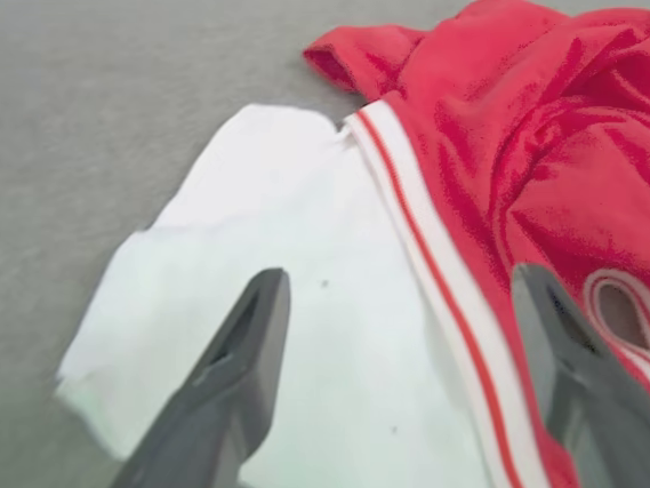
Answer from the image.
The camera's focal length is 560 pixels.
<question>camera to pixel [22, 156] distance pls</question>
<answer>About 216mm from the camera.</answer>
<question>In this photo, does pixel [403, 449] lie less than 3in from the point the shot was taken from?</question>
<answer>no</answer>
